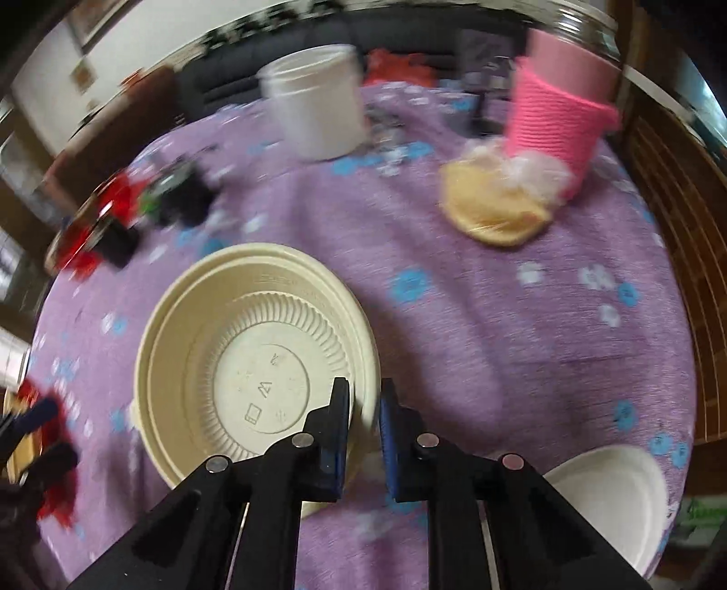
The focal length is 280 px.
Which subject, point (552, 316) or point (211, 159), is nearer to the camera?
point (552, 316)

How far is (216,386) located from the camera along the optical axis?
0.161 metres

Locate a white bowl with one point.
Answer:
(609, 490)

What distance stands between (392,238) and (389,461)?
0.158 meters

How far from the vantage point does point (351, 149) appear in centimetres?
24.5

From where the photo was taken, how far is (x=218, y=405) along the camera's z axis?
15.6 cm

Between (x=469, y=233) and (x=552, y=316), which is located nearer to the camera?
(x=552, y=316)

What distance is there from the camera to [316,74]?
0.163 m

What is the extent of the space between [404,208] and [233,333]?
156mm

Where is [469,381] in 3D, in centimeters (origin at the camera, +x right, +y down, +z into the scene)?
(6.3, 3.9, 14.7)

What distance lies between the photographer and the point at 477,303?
166 mm

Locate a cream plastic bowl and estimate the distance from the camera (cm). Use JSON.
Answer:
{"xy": [255, 363], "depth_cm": 16.3}

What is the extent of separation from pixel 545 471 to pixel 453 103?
0.391 m

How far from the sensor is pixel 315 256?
0.198m

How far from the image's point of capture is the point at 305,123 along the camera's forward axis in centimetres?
20.7

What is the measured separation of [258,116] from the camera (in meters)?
0.316

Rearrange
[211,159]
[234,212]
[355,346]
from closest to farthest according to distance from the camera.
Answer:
[355,346]
[234,212]
[211,159]

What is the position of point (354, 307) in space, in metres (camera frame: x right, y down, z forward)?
(-0.002, -0.003, 0.125)

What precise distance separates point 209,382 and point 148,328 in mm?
54
